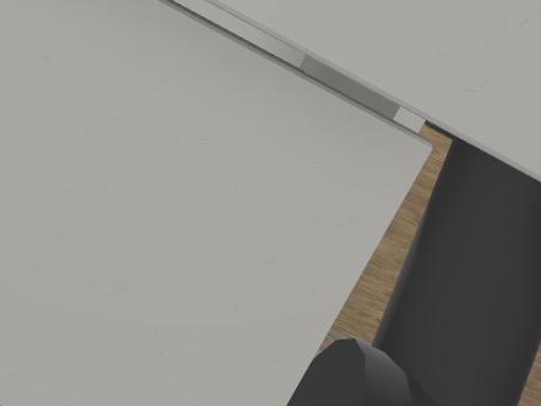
Question: the depth at point <45, 22>?
Answer: Around 39 cm.

Question: How far does point <34, 279> lie from the point of view of this shot?
Answer: Around 40 cm.

Question: Which has more distance from the camera: point <419, 121> or point <28, 347>?
Answer: Point <419, 121>.

Question: Need depth of point <485, 224> from the camera.
Answer: Around 66 cm.

